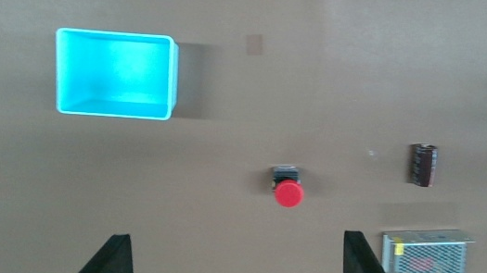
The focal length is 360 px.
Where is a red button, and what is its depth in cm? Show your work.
Location: (288, 192)
Edge pixels: (274, 193), (302, 193)
Size in pixels = 302 - 274 = 28 px
True size ~ 4.0 cm
Distance from the camera = focal length * true size / size in pixels = 360 * 4.0 / 28 = 51.4 cm
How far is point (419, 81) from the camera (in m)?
0.548
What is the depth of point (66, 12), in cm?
51.1
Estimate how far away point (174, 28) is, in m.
0.521
